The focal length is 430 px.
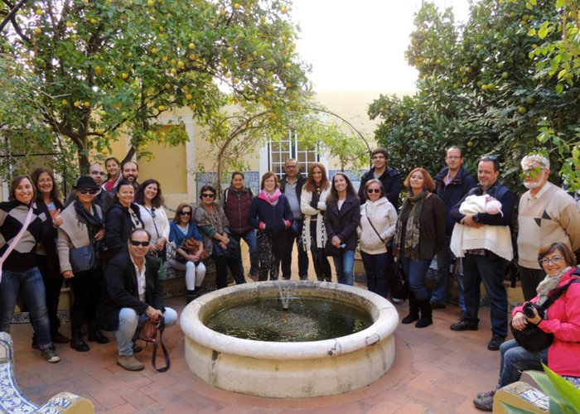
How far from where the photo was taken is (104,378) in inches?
148

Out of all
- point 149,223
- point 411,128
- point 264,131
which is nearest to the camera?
point 149,223

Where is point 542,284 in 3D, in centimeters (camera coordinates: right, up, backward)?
(178, -55, -307)

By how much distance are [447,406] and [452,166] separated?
8.95 feet

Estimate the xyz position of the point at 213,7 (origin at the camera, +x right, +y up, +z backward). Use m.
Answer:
(-1.01, 2.64, -5.76)

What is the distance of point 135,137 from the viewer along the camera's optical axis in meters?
5.43

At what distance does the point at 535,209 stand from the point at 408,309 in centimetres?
214

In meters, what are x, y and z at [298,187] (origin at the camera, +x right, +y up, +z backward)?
(0.13, 0.28, -6.25)

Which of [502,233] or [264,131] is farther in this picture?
[264,131]

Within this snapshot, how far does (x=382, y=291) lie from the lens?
536 centimetres

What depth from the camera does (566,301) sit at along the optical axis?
2.83 meters

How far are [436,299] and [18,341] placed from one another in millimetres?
4788

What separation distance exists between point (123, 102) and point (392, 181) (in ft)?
11.3

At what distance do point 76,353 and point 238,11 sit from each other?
183 inches

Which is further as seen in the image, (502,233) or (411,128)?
(411,128)

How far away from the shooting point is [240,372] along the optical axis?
3451 millimetres

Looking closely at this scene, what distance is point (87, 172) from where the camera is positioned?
235 inches

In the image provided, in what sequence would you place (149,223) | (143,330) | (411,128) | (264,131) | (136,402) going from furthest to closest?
(264,131) → (411,128) → (149,223) → (143,330) → (136,402)

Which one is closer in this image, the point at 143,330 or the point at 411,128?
the point at 143,330

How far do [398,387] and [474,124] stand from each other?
12.3 feet

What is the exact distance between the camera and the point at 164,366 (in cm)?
399

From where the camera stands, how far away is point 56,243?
426 centimetres

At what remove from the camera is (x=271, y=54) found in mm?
5457
